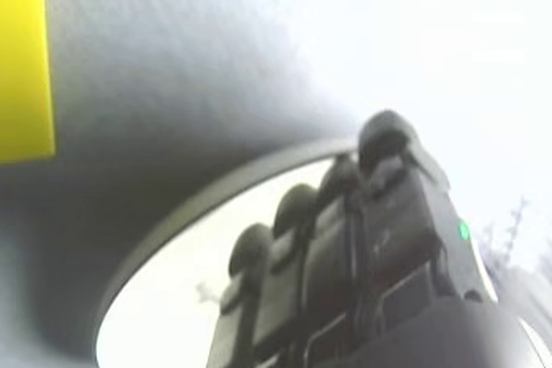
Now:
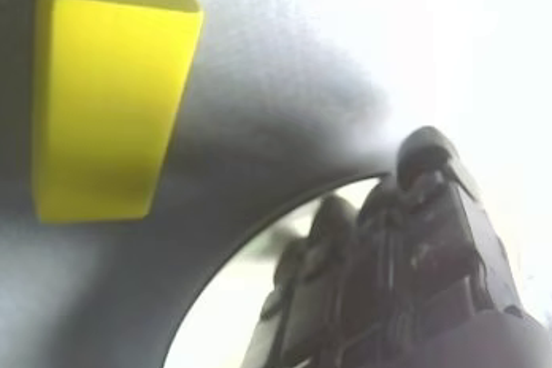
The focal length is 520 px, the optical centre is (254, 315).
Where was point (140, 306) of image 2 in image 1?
[94, 266]
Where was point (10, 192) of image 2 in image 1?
out of view
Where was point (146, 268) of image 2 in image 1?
[87, 222]
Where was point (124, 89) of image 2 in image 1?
out of view
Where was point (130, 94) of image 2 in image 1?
out of view
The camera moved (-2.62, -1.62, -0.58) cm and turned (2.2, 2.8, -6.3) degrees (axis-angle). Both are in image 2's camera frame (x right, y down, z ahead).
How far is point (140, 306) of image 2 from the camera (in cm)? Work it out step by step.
Match in image 1: (94, 266)
Lens distortion: small
With the camera's turn undone = (94, 266) rotated by (-2.2, -2.8, 6.3) degrees = (72, 267)
Disparity in x = 72 - 140 = -68 px
Pixels from centre = 72 - 254 = -182 px
Depth = (focal length · move right - pixels from centre · move ahead) / disparity = (520 · (-2.62) - (-182) · (-0.58)) / (-68) = (-1362.4 - 105.56) / (-68) = -1467.96 / (-68) = 21.6 cm
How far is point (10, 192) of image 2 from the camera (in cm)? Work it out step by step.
Match in image 1: out of view, so can't triangulate
Estimated depth ≈ 13.9 cm
